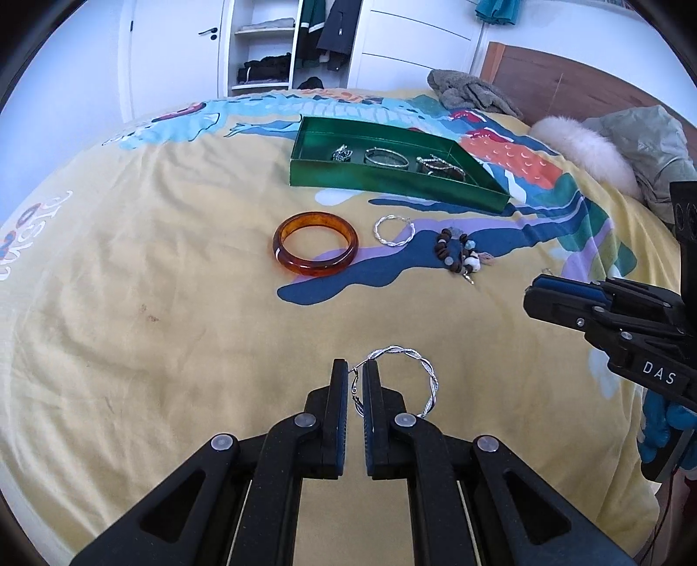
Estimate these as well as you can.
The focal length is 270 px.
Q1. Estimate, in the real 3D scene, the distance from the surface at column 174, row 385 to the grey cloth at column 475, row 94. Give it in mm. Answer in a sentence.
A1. In the real scene, the surface at column 174, row 385 and the grey cloth at column 475, row 94 are separated by 1051 mm, point to point.

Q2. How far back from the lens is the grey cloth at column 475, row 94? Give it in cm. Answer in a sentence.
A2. The grey cloth at column 475, row 94 sits 65.3 cm from the camera.

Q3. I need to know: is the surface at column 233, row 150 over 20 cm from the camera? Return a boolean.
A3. true

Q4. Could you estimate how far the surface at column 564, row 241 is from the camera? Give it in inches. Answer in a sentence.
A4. The distance between the lens and the surface at column 564, row 241 is 12.3 in.

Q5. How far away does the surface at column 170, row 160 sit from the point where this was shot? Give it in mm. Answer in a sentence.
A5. Relative to the camera, the surface at column 170, row 160 sits at a depth of 305 mm.

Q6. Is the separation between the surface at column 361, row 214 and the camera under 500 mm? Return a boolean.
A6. true

